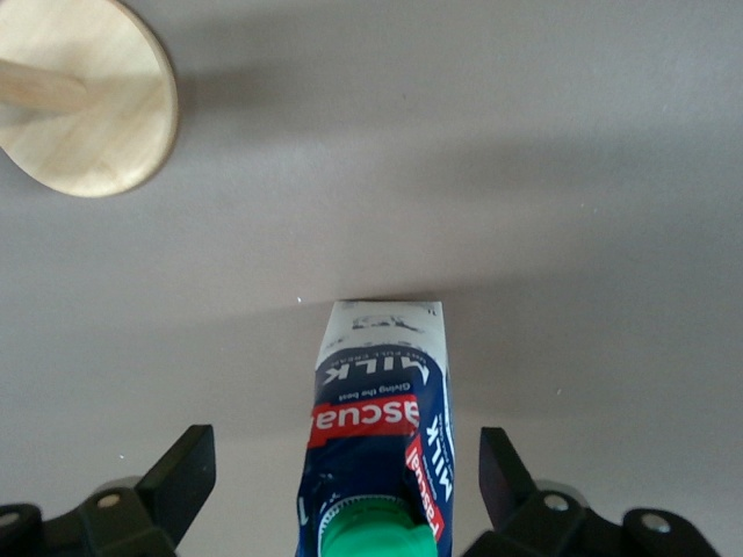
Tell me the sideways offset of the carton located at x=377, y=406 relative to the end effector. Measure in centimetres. 1.1 cm to the right
